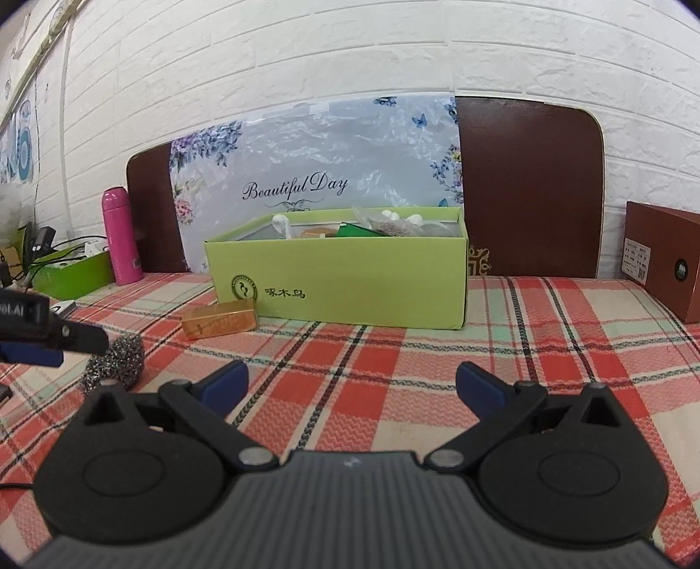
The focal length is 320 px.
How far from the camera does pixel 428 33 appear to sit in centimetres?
35.4

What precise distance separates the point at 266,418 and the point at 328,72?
45.8cm

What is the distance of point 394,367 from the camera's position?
0.26 meters

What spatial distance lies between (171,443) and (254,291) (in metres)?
0.30

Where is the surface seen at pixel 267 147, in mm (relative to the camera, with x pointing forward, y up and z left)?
(451, 205, 126)

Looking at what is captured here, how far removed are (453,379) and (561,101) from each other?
0.41 m

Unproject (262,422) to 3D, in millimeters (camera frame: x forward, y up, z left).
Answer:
(202, -95, 60)

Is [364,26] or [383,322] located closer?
[383,322]

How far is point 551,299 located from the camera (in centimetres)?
32.0

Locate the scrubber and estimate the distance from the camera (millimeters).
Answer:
(116, 361), 220 millimeters

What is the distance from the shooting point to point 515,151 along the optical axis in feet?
1.19

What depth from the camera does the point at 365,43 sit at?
0.38 m

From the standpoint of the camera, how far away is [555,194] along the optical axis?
0.36m

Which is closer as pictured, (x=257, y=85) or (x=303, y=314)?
(x=303, y=314)

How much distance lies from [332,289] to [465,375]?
0.21 m

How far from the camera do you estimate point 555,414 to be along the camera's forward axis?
7.4cm

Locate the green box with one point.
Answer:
(363, 280)

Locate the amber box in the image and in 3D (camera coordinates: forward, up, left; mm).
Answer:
(219, 323), at (318, -42, 136)

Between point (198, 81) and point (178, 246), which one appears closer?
point (198, 81)

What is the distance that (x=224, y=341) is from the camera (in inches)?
12.19
